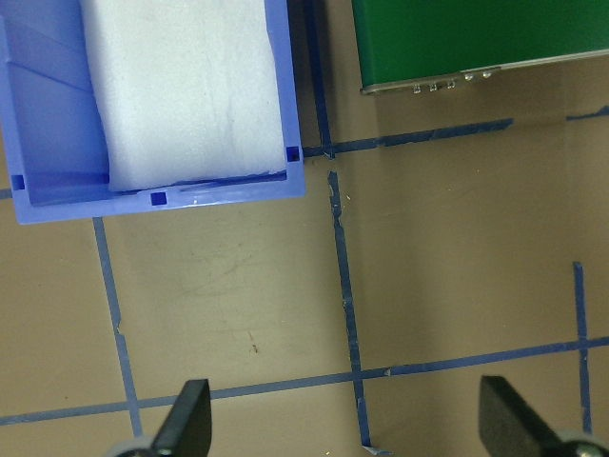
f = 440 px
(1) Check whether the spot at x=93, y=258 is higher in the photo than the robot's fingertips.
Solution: yes
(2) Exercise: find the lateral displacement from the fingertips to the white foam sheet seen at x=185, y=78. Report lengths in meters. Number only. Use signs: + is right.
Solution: -0.124
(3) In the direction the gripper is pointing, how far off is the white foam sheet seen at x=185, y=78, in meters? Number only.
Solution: 0.256
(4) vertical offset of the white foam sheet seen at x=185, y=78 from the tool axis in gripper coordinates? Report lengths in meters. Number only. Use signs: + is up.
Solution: 0.166
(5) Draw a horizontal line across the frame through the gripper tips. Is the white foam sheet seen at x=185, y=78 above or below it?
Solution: above
